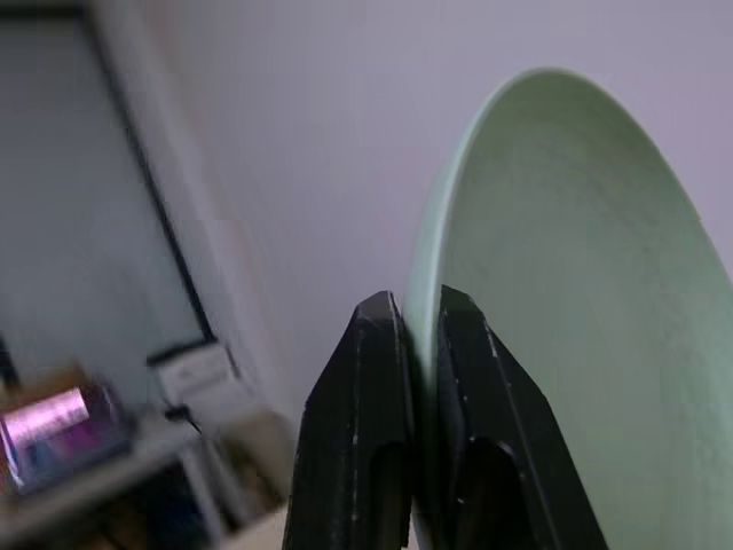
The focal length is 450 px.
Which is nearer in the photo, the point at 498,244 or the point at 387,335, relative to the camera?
the point at 387,335

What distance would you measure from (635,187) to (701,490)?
0.113 meters

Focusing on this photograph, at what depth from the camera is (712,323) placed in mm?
181

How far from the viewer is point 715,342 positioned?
17.9cm

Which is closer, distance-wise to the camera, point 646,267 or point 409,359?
point 409,359

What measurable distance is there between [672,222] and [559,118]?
0.082 m

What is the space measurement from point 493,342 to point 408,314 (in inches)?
0.57

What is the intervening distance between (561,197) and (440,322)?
102 millimetres

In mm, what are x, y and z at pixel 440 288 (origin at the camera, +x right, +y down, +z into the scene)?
(14, 2, 77)

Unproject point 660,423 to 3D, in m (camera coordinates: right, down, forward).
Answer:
(0.114, 0.056, 0.168)

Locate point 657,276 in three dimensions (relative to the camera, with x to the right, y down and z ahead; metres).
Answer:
(0.122, 0.001, 0.182)

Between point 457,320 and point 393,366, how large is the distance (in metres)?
0.015

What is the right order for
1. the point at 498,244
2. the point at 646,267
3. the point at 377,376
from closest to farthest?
1. the point at 377,376
2. the point at 498,244
3. the point at 646,267

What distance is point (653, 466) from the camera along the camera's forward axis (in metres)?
0.159

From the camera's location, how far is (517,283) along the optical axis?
0.132m

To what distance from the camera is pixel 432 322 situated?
73mm

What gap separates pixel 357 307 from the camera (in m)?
0.078

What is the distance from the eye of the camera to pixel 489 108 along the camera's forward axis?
10.8 centimetres

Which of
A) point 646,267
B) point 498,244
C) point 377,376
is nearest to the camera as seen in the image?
point 377,376

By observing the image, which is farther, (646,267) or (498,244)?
(646,267)

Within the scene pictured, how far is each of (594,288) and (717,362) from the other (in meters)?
0.064

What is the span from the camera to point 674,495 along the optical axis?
0.156 meters

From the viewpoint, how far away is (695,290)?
0.183m
